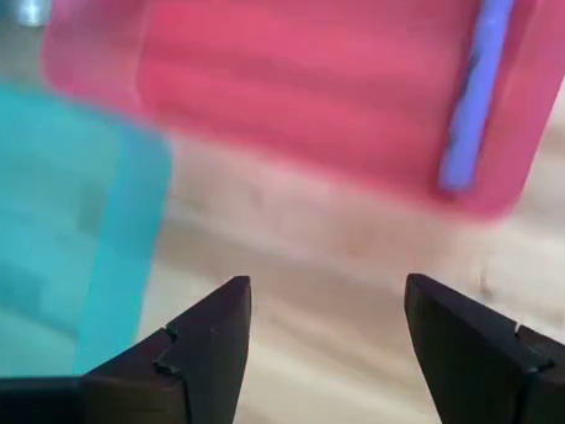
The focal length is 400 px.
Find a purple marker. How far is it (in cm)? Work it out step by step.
Location: (473, 100)
Edges: (463, 91), (491, 97)
Size in the image = √((491 - 463)² + (97 - 91)²) = 29 px
Real size ≈ 1.6 cm
Depth = focal length × real size / size in the image = 400 × 1.6 / 29 = 22.1 cm
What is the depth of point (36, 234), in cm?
30.6
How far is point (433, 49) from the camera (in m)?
0.23
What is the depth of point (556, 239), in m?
0.23
